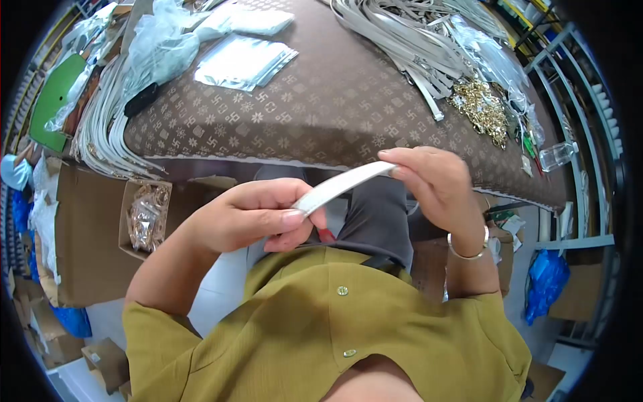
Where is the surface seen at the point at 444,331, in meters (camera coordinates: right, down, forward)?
(0.144, 0.139, 0.161)

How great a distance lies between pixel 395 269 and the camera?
0.409 meters

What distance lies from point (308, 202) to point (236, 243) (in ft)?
0.213

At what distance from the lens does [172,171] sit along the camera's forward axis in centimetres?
153.5

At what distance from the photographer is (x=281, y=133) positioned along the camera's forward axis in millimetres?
332

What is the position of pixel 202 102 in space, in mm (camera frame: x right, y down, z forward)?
(-219, -203, 328)

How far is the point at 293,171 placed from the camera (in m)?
0.466

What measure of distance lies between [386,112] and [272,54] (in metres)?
0.265

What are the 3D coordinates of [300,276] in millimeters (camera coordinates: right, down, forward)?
(-17, 94, 258)

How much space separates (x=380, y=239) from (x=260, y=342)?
340 mm

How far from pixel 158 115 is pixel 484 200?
1.254 m

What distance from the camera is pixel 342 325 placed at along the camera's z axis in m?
0.202

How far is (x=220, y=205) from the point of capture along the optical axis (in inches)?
5.90

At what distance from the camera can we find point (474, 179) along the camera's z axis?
359 millimetres

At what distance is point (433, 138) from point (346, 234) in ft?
0.982

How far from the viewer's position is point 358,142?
335mm

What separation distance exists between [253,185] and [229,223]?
0.035 metres

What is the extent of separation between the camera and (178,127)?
320 mm
